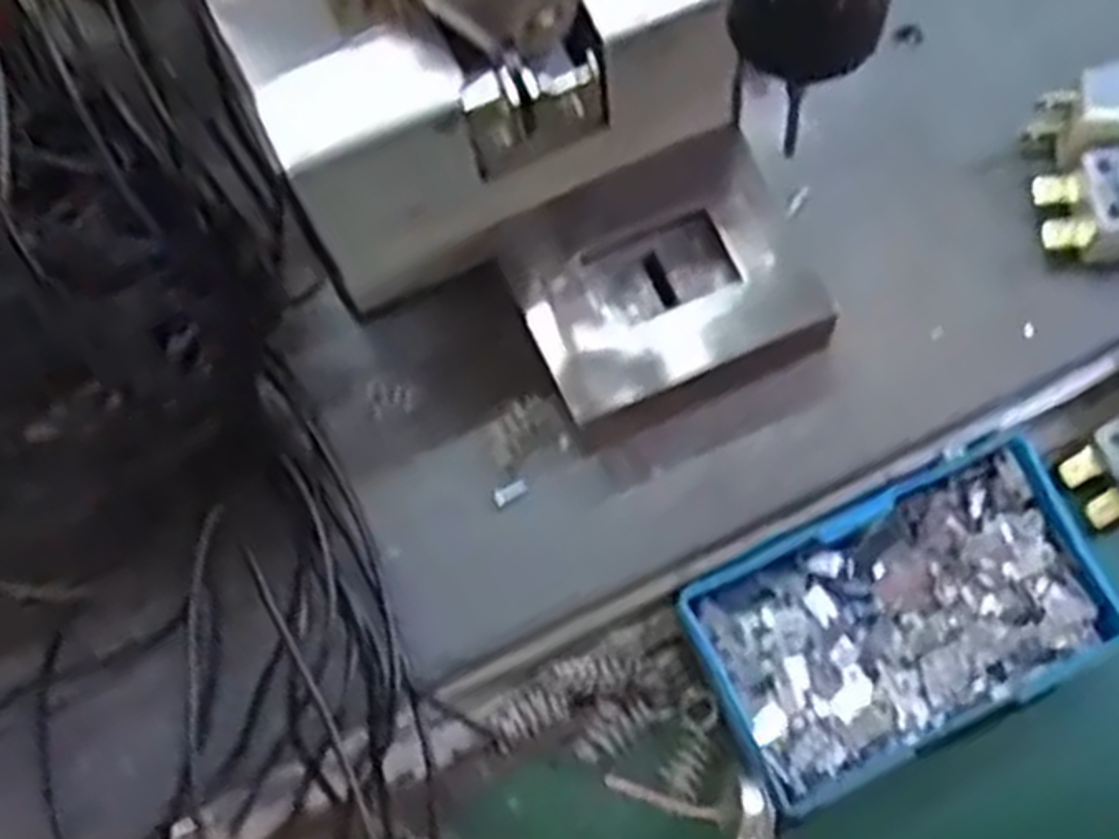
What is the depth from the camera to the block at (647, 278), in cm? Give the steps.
Opposite edges: (524, 327), (782, 219)
Actual span parallel to the image plane ≈ 8.1 cm
Apparent span = √((782 - 524)² + (327 - 219)²) = 280 px
Focal length ≈ 1250 px
Distance from the camera = focal length × actual span / apparent span = 1250 × 8.1 / 280 = 36.2 cm
